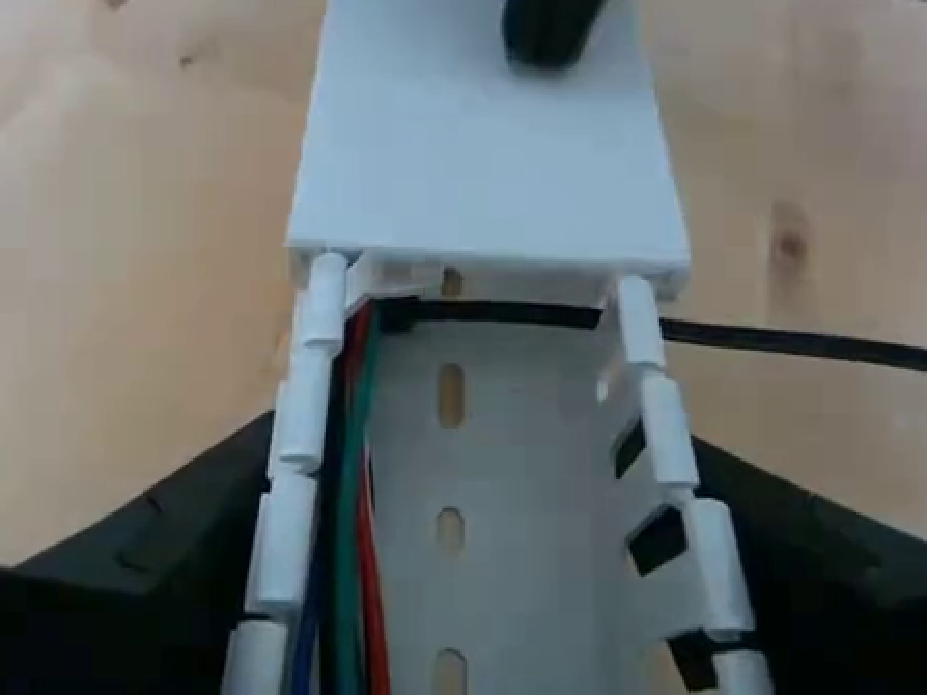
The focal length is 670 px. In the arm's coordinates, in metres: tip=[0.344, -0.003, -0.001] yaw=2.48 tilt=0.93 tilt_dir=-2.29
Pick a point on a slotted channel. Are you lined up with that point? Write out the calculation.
Slotted channel: at (507, 469)
Spot straight below the gripper: (456, 454)
Offset right in the picture ~ 0.008 m
Offset up in the picture ~ -0.002 m
Picture right, in the arm's axes = (cos(yaw), sin(yaw)) = (cos(2.48), sin(2.48)) = (-0.789, 0.614)
Picture up, in the arm's axes = (-sin(yaw), cos(yaw)) = (-0.614, -0.789)
Move = offset right * picture right + offset up * picture up = 0.008 * (-0.789, 0.614) + (-0.002) * (-0.614, -0.789) = (-0.005, 0.006) m
New position = tip + move = (0.344, -0.003) + (-0.005, 0.006) = (0.339, 0.003) m
Length of the move = sqrt((-0.005)**2 + 0.006**2) = 0.008 m
Lined up (within 0.02 m)? 0.008 < 0.02, so yes
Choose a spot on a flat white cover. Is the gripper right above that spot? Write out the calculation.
Flat white cover: at (486, 146)
Spot straight below the gripper: (456, 454)
Offset right in the picture ~ 0.000 m
Offset up in the picture ~ 0.032 m
Picture right, in the arm's axes = (cos(yaw), sin(yaw)) = (cos(2.48), sin(2.48)) = (-0.789, 0.614)
Picture up, in the arm's axes = (-sin(yaw), cos(yaw)) = (-0.614, -0.789)
Move = offset right * picture right + offset up * picture up = 0.000 * (-0.789, 0.614) + 0.032 * (-0.614, -0.789) = (-0.020, -0.025) m
New position = tip + move = (0.344, -0.003) + (-0.020, -0.025) = (0.324, -0.028) m
Length of the move = sqrt((-0.020)**2 + (-0.025)**2) = 0.032 m
Lined up (within 0.02 m)? 0.032 >= 0.02, so no
